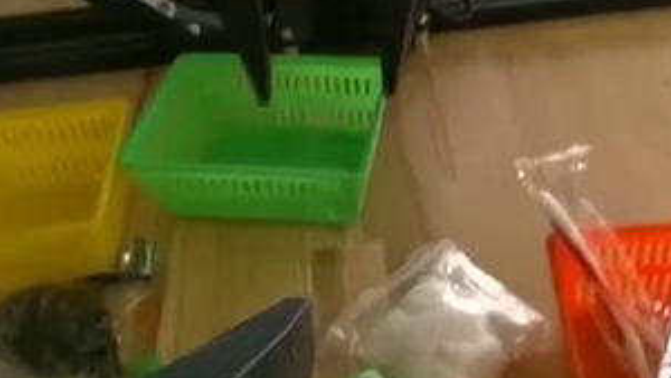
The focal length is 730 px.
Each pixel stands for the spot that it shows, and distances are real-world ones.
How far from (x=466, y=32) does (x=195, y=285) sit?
1.018 feet

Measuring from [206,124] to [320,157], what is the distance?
87 mm

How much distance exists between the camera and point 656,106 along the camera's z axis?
0.506m

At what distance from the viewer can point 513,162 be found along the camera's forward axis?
48.5cm

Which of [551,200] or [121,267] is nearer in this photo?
[551,200]

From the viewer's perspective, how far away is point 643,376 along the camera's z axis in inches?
12.86

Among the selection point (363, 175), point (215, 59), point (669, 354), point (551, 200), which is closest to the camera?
point (669, 354)

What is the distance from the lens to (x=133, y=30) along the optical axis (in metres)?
0.628

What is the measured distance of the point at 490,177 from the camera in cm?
47.8

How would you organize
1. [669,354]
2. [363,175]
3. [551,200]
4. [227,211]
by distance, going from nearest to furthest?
[669,354] → [551,200] → [363,175] → [227,211]

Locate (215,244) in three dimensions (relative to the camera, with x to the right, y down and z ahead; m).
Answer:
(-0.072, 0.035, 0.469)

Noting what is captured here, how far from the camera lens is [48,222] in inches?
19.81

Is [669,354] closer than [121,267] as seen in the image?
Yes

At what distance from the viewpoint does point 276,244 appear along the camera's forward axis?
1.515 feet

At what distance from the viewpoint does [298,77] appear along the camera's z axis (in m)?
0.510

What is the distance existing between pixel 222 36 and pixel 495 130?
237 millimetres

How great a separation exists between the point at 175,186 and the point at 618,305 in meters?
0.270

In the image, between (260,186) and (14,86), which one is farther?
(14,86)

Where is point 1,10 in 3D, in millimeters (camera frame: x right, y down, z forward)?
(-287, -156, 685)

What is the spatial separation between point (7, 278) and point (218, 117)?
17.1 centimetres

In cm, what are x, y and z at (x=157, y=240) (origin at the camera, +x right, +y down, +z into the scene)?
(-10.9, 3.2, 47.8)

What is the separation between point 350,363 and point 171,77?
0.763 feet

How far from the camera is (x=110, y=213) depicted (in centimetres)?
44.2
